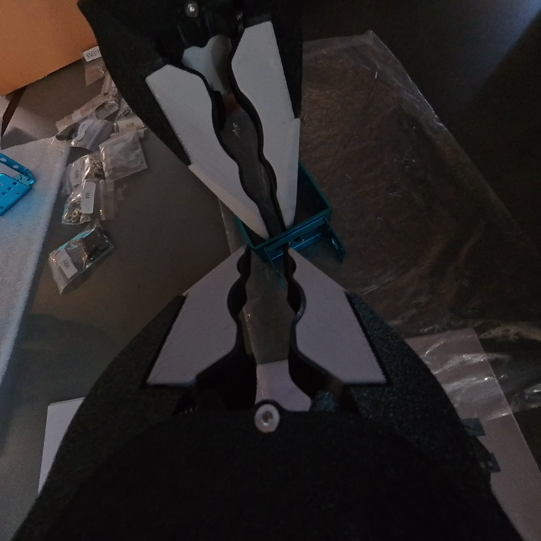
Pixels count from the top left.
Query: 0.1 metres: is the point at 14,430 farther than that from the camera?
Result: yes
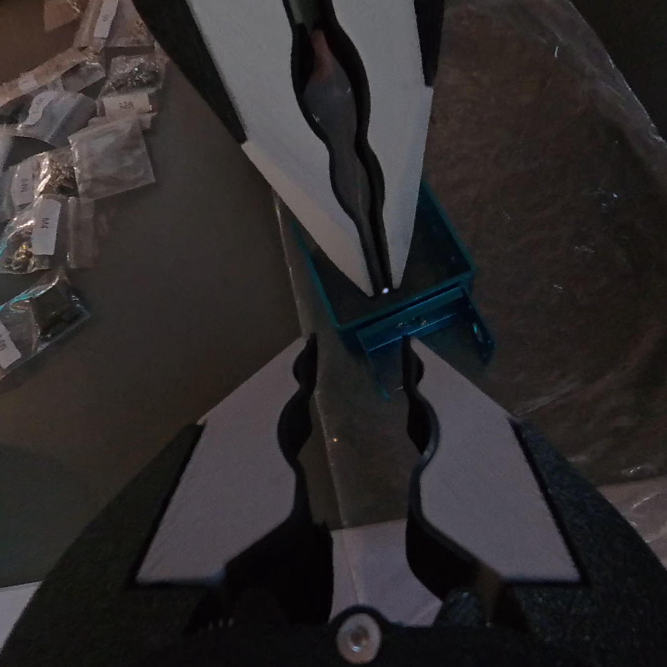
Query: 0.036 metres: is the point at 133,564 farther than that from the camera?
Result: yes
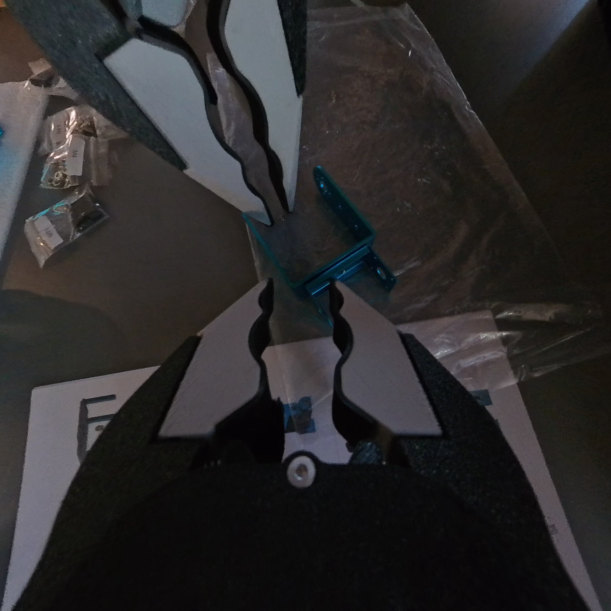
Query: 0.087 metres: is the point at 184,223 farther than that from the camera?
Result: yes
